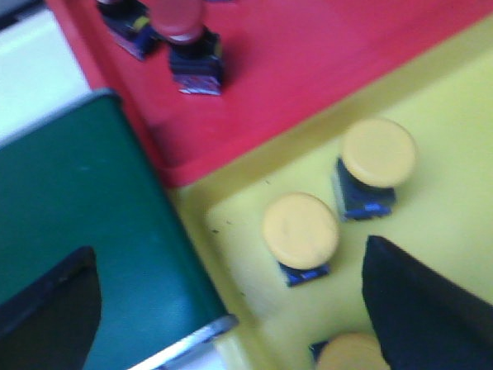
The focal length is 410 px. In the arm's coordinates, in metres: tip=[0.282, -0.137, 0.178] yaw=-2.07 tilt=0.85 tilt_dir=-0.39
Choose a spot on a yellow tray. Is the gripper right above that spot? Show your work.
Yellow tray: pixel (438, 95)
Where the gripper would land: (270, 330)
Error right in the picture ≈ 0.135 m
Error up in the picture ≈ 0.158 m
Picture right, in the arm's axes = (cos(yaw), sin(yaw)) = (cos(-2.07), sin(-2.07)) = (-0.479, -0.878)
Picture up, in the arm's axes = (-sin(yaw), cos(yaw)) = (0.878, -0.479)
Move = error right × picture right + error up × picture up = 0.135 × (-0.479, -0.878) + 0.158 × (0.878, -0.479) = (0.074, -0.194) m
New position = tip + move = (0.282, -0.137) + (0.074, -0.194) = (0.356, -0.331) m
Distance to move = √(0.074² + (-0.194)²) = 0.208 m
Lined up (within 0.02 m)? 0.208 ≥ 0.02, so no
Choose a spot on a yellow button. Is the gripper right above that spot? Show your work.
Yellow button: pixel (299, 229)
Where the gripper would land: (270, 330)
Error right in the picture ≈ 0.022 m
Error up in the picture ≈ 0.039 m
Picture right, in the arm's axes = (cos(yaw), sin(yaw)) = (cos(-2.07), sin(-2.07)) = (-0.479, -0.878)
Picture up, in the arm's axes = (-sin(yaw), cos(yaw)) = (0.878, -0.479)
Move = error right × picture right + error up × picture up = 0.022 × (-0.479, -0.878) + 0.039 × (0.878, -0.479) = (0.024, -0.038) m
New position = tip + move = (0.282, -0.137) + (0.024, -0.038) = (0.306, -0.175) m
Distance to move = √(0.024² + (-0.038)²) = 0.045 m
Lined up (within 0.02 m)? 0.045 ≥ 0.02, so no
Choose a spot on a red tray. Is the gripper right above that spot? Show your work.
Red tray: pixel (308, 37)
Where the gripper would land: (270, 330)
Error right in the picture ≈ 0.047 m
Error up in the picture ≈ 0.221 m
Picture right, in the arm's axes = (cos(yaw), sin(yaw)) = (cos(-2.07), sin(-2.07)) = (-0.479, -0.878)
Picture up, in the arm's axes = (-sin(yaw), cos(yaw)) = (0.878, -0.479)
Move = error right × picture right + error up × picture up = 0.047 × (-0.479, -0.878) + 0.221 × (0.878, -0.479) = (0.172, -0.147) m
New position = tip + move = (0.282, -0.137) + (0.172, -0.147) = (0.454, -0.284) m
Distance to move = √(0.172² + (-0.147)²) = 0.226 m
Lined up (within 0.02 m)? 0.226 ≥ 0.02, so no
